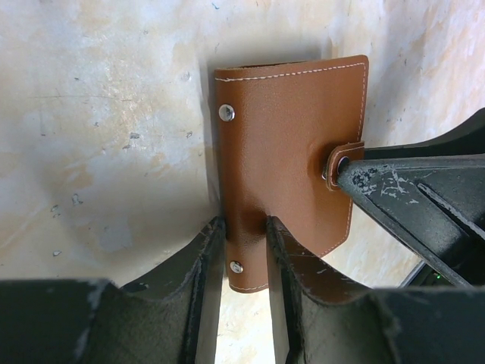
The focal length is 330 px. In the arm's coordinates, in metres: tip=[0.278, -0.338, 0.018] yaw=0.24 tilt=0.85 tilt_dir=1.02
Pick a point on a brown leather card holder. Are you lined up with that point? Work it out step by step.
Brown leather card holder: at (292, 104)
Where the gripper would land, going straight down: (243, 224)
Gap right in the picture ≈ 0.020 m
Gap up in the picture ≈ 0.053 m
Picture right, in the arm's axes = (cos(yaw), sin(yaw)) = (cos(0.24), sin(0.24)) = (0.971, 0.238)
Picture up, in the arm's axes = (-sin(yaw), cos(yaw)) = (-0.238, 0.971)
Move = gap right * picture right + gap up * picture up = 0.020 * (0.971, 0.238) + 0.053 * (-0.238, 0.971) = (0.007, 0.056) m
Goal = tip + move = (0.278, -0.338) + (0.007, 0.056) = (0.285, -0.282) m
Length of the move = sqrt(0.007^2 + 0.056^2) = 0.056 m
Lined up (within 0.02 m)? 0.056 >= 0.02, so no
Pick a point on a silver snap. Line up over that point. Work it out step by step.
Silver snap: at (225, 111)
Where the gripper would land, going straight down: (243, 224)
Gap right in the picture ≈ -0.009 m
Gap up in the picture ≈ 0.051 m
Picture right, in the arm's axes = (cos(yaw), sin(yaw)) = (cos(0.24), sin(0.24)) = (0.971, 0.238)
Picture up, in the arm's axes = (-sin(yaw), cos(yaw)) = (-0.238, 0.971)
Move = gap right * picture right + gap up * picture up = -0.009 * (0.971, 0.238) + 0.051 * (-0.238, 0.971) = (-0.021, 0.047) m
Goal = tip + move = (0.278, -0.338) + (-0.021, 0.047) = (0.257, -0.291) m
Length of the move = sqrt((-0.021)^2 + 0.047^2) = 0.051 m
Lined up before moving (within 0.02 m)? 0.051 >= 0.02, so no
